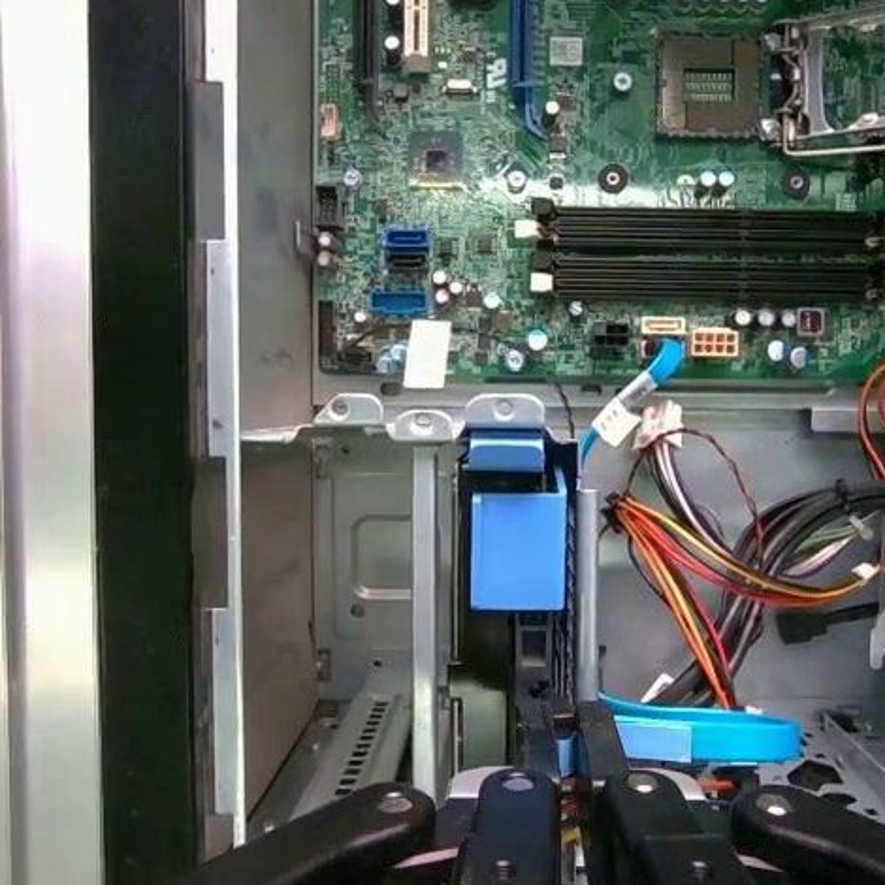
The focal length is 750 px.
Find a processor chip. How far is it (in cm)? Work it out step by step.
Position in the image: (707, 72)
Edge pixels: (708, 38), (708, 138)
Apparent size = 138 - 38 = 100 px
Real size ≈ 4.1 cm
Depth = focal length × real size / apparent size = 750 × 4.1 / 100 = 30.7 cm
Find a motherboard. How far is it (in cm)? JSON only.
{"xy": [556, 172], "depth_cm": 30.1}
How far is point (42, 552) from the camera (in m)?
0.323
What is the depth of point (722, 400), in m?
0.316
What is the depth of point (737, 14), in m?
0.298
